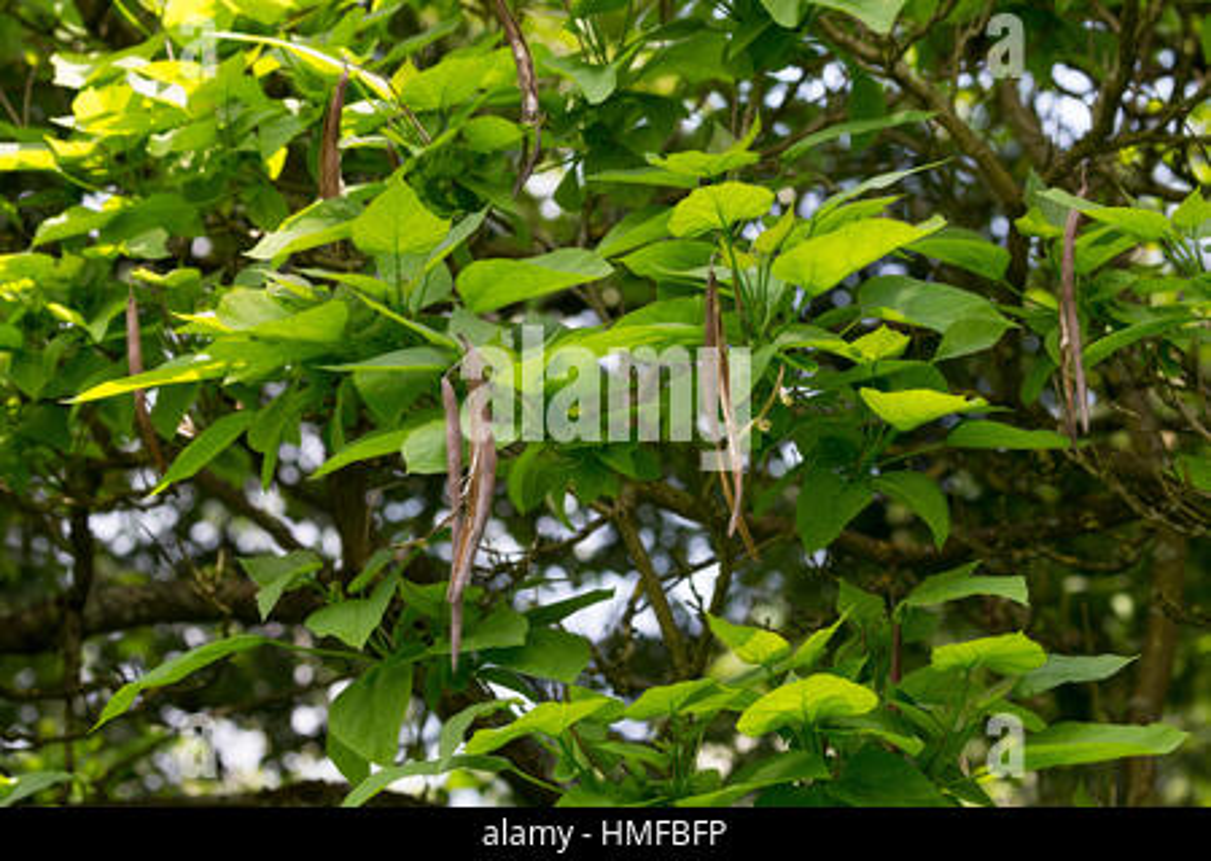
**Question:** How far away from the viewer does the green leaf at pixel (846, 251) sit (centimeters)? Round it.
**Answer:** 233

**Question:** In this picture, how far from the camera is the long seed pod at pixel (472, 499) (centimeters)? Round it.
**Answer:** 221

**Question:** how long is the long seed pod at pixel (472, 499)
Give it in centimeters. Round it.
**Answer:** 30

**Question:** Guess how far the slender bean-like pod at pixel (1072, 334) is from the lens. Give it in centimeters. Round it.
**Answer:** 240

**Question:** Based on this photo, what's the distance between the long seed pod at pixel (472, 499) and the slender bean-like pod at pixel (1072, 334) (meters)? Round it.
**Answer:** 0.67

